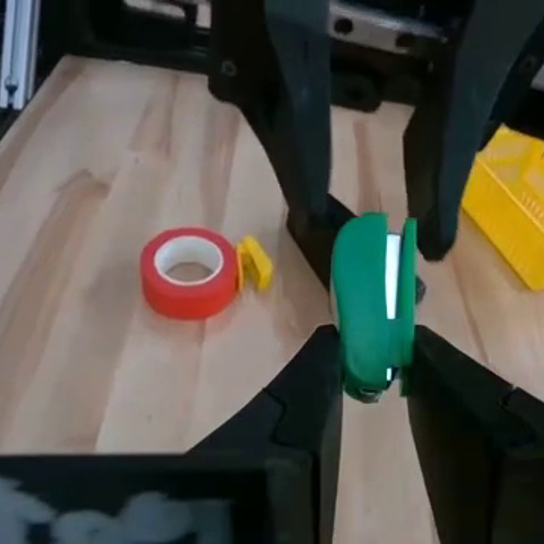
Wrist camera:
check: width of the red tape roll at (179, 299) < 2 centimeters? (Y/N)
N.
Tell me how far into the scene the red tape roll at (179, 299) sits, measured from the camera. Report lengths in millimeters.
302 millimeters, roughly.
